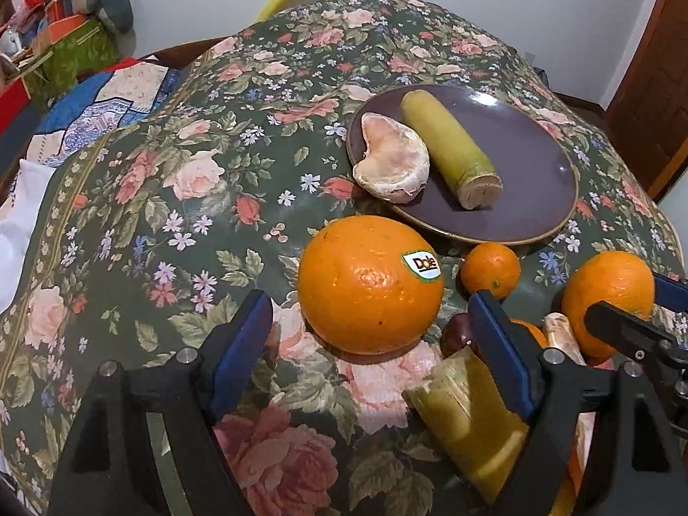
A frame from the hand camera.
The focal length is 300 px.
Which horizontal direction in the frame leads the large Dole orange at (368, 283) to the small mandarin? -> right
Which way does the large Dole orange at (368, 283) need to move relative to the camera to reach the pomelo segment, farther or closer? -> farther
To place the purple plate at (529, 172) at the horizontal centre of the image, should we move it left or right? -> left
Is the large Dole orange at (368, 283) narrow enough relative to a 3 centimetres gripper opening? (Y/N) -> N
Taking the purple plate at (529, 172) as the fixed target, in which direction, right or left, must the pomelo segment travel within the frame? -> right
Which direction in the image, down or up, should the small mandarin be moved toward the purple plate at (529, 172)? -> up
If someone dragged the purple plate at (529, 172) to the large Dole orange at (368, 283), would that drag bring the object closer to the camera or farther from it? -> closer
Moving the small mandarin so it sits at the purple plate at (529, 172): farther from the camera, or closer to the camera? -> farther
